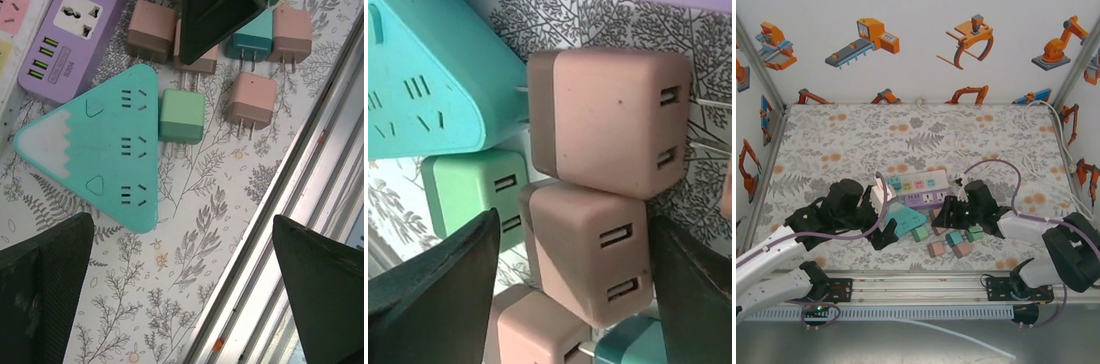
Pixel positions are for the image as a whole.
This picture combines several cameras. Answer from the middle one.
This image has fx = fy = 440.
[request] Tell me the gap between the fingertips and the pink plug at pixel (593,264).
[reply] Around 0.8 in.
